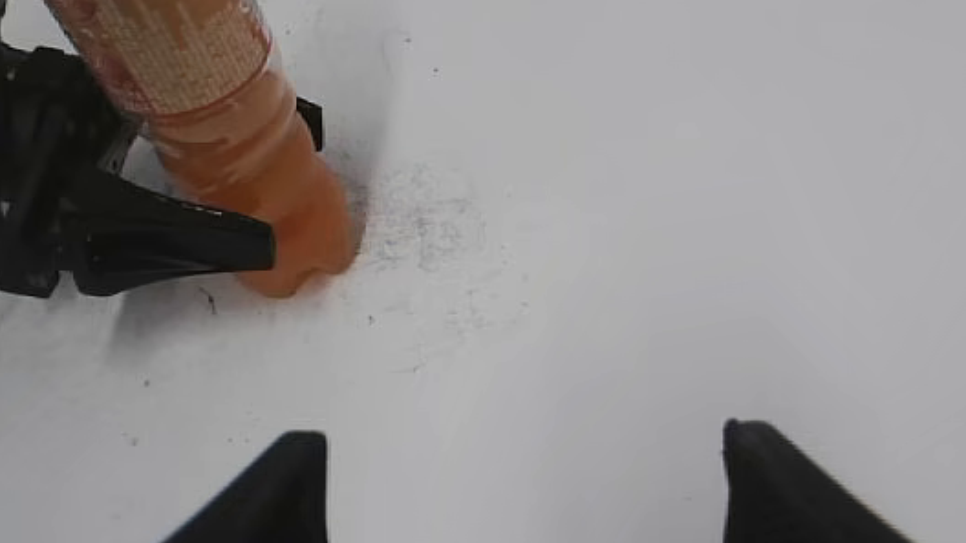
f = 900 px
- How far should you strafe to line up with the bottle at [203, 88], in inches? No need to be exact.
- 4 in left.
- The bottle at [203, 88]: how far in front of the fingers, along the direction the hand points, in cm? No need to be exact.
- ~20 cm.
